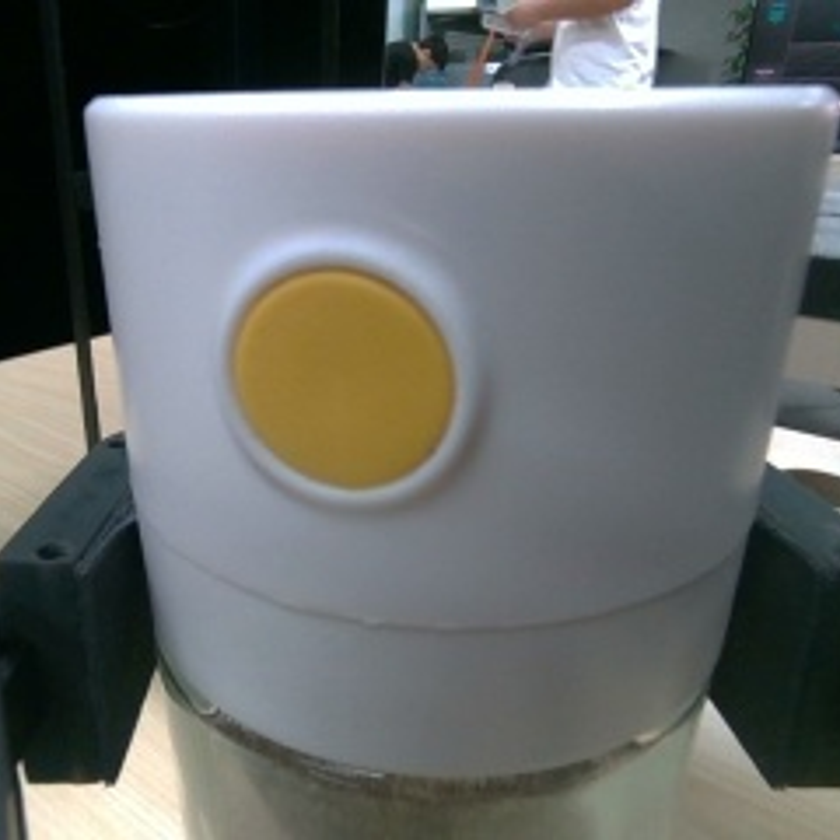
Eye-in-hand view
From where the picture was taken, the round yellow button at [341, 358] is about 0.05 meters away.
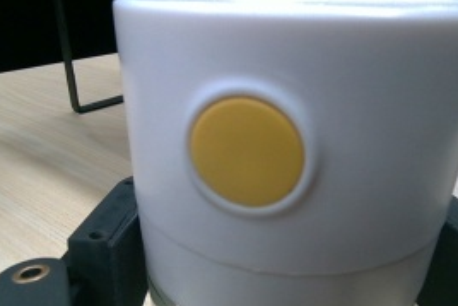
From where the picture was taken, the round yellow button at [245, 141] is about 0.05 meters away.
